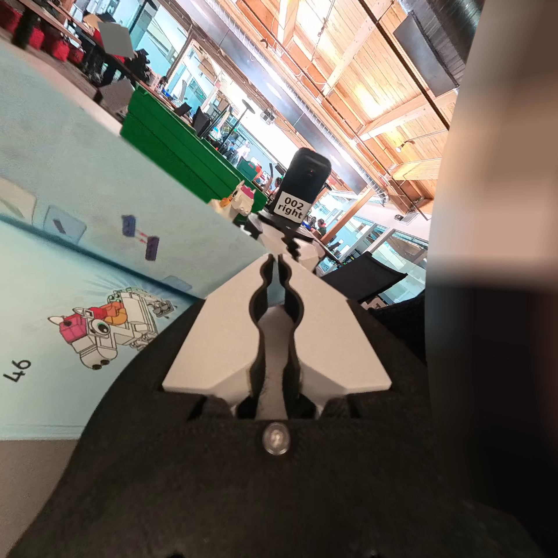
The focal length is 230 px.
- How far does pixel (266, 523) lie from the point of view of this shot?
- 0.040 m.
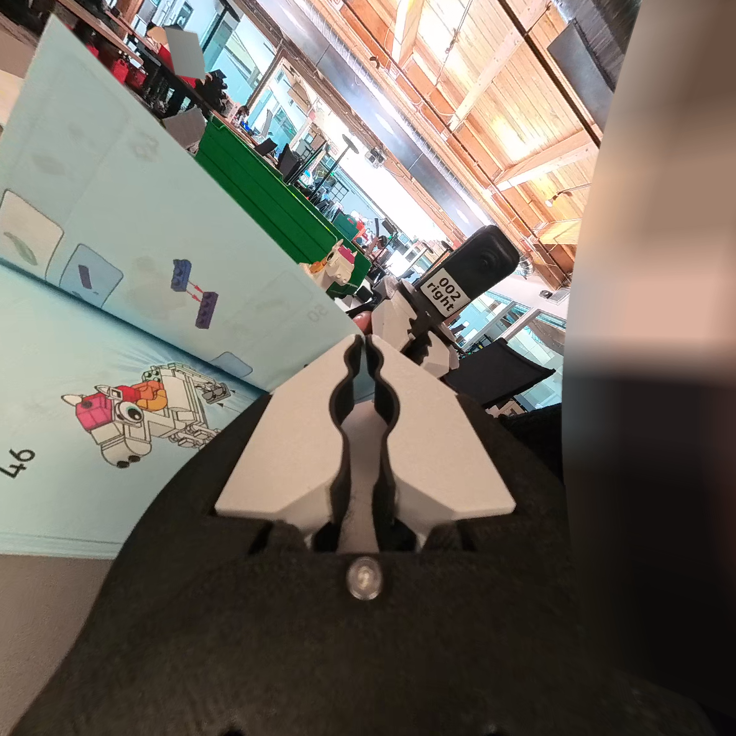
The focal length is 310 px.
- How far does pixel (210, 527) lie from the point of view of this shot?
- 0.061 m.
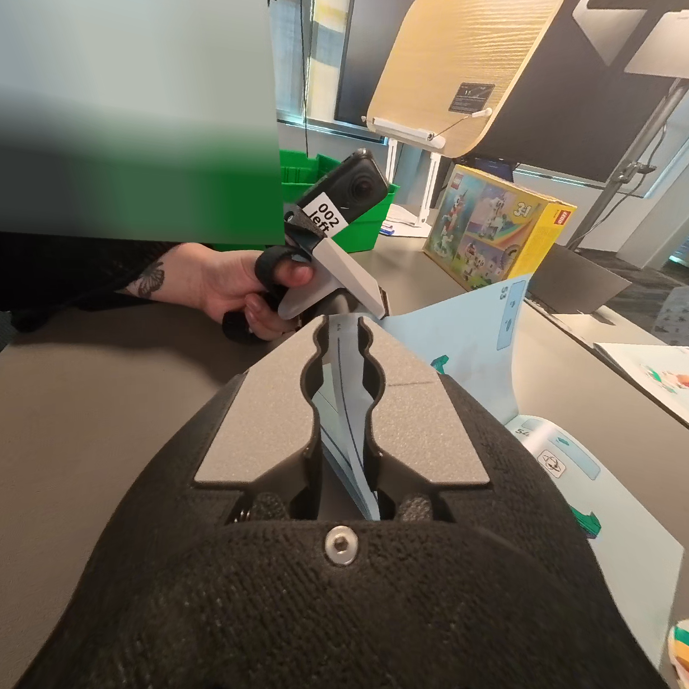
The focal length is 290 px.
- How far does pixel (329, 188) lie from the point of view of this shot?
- 0.254 m.
